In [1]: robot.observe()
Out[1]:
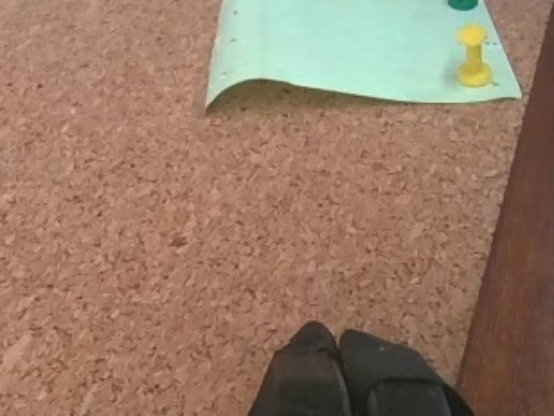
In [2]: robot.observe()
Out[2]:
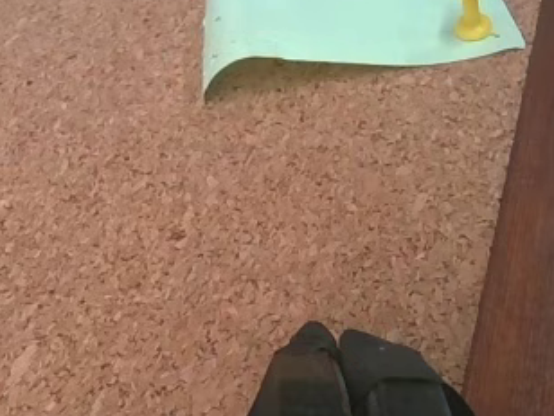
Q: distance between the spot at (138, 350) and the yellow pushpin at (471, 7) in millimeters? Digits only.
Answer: 99
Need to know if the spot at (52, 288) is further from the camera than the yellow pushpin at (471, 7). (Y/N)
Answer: N
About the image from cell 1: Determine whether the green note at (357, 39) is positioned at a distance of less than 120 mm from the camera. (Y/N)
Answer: N
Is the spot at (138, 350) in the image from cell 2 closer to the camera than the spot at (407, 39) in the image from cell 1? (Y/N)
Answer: Y
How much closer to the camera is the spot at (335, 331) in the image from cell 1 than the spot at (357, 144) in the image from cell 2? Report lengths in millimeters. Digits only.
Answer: 25
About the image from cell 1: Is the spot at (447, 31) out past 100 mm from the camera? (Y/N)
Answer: Y
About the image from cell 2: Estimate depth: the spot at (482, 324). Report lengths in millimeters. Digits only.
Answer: 103
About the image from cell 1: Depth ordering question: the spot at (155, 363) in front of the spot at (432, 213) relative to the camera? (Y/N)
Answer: Y
